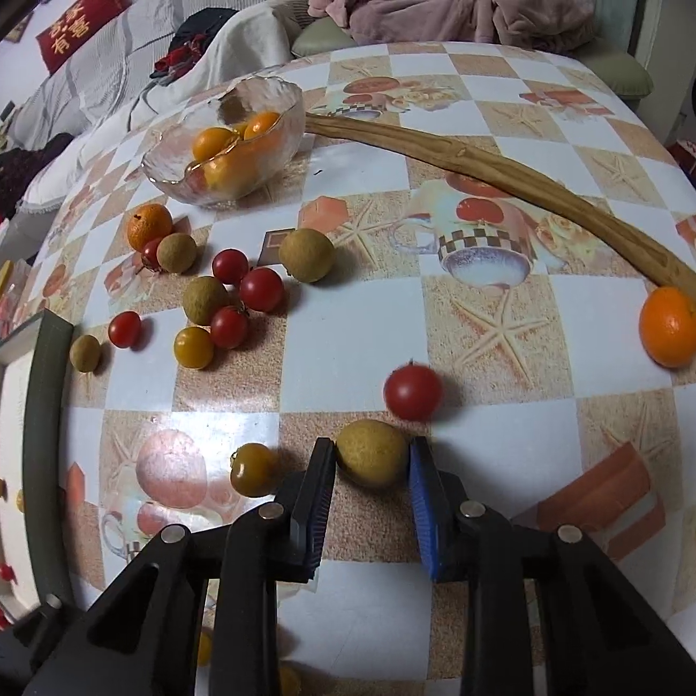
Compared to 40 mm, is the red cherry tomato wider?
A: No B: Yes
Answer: A: No
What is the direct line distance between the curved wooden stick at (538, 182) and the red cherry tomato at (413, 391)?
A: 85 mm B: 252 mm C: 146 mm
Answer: C: 146 mm
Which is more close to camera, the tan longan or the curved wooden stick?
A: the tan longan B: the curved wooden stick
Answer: A: the tan longan
